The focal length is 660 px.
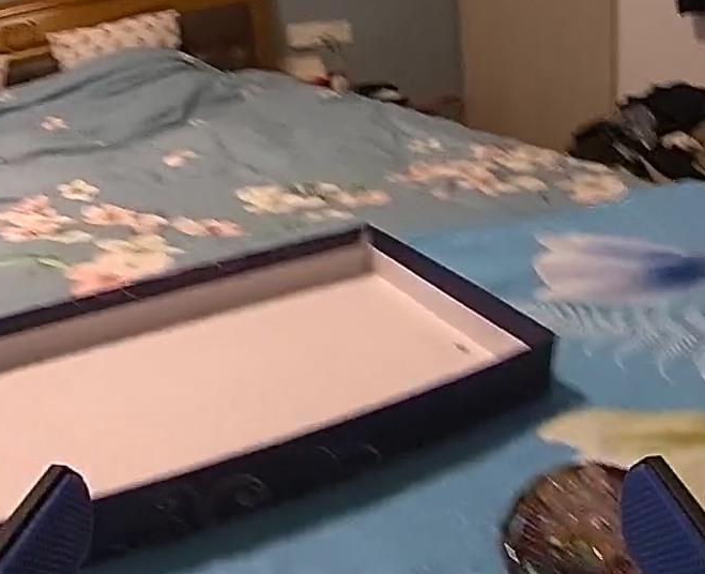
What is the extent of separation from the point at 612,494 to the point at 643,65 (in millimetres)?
1984

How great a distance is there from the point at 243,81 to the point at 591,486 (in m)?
1.921

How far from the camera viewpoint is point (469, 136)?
1193 mm

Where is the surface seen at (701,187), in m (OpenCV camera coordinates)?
(0.336, -0.095, 0.568)

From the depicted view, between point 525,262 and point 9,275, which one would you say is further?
point 9,275

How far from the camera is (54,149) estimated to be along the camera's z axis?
1288 millimetres

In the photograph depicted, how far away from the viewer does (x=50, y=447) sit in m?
0.282

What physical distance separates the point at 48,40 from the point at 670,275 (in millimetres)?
2140

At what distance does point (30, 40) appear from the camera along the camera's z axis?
194.1 cm

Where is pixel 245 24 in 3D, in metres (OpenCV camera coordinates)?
(-0.387, -0.947, 2.231)

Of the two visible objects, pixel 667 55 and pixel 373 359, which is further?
pixel 667 55

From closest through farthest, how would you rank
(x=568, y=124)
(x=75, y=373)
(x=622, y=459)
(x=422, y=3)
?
(x=622, y=459)
(x=75, y=373)
(x=568, y=124)
(x=422, y=3)

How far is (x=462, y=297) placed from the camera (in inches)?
14.11

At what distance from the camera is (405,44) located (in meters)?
2.617

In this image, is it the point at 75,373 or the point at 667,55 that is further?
the point at 667,55

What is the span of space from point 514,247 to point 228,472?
0.969ft

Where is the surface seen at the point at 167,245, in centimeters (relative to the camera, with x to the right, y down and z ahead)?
(-19.6, -4.3, 68.0)

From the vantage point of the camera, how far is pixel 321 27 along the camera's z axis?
2.447 metres

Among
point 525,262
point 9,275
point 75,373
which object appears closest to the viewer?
point 75,373

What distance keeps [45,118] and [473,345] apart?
1.715 meters

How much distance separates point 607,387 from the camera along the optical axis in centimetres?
29.8

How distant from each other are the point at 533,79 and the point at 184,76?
129.0cm

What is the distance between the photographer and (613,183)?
87.3 cm
